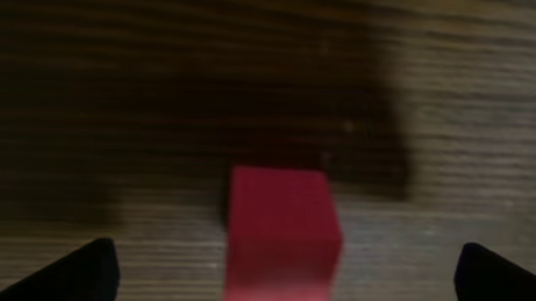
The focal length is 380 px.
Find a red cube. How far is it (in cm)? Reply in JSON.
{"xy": [284, 224], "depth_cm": 8.6}
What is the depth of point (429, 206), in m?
0.116
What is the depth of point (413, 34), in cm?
9.1
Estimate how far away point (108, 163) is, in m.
0.100
